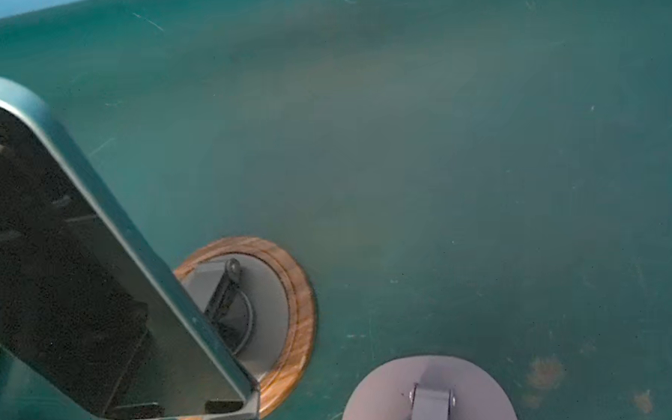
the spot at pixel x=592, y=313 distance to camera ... 22.3 cm
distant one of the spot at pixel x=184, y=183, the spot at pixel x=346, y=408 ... the spot at pixel x=184, y=183
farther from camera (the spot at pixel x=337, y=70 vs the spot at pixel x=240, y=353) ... the spot at pixel x=337, y=70
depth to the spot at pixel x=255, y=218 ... 29.5 cm
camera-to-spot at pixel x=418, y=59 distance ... 30.6 cm
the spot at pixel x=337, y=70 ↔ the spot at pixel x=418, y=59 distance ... 5.1 cm
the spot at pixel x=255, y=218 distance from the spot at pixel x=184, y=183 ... 5.5 cm
